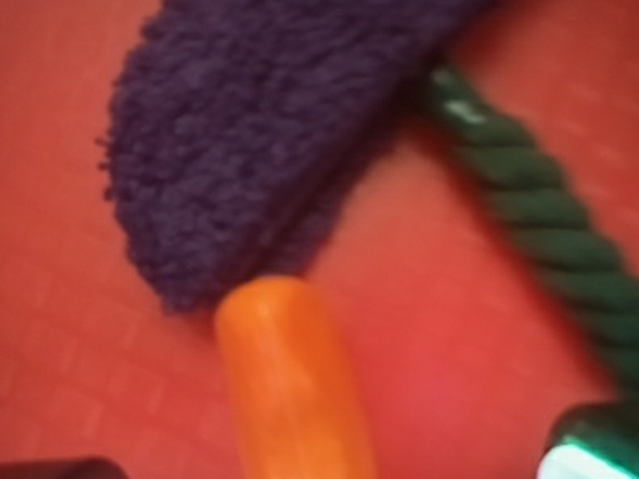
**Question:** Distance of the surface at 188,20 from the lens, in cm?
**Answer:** About 7.9 centimetres.

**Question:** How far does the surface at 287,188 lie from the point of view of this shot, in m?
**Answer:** Close to 0.076 metres.

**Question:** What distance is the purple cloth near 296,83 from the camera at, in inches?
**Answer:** It's roughly 3.0 inches from the lens.

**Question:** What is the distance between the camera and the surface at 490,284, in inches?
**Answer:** The surface at 490,284 sits about 3.4 inches away.

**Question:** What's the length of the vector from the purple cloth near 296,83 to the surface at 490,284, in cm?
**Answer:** The distance is about 4.4 centimetres.

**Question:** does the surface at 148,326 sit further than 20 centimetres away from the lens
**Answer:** no

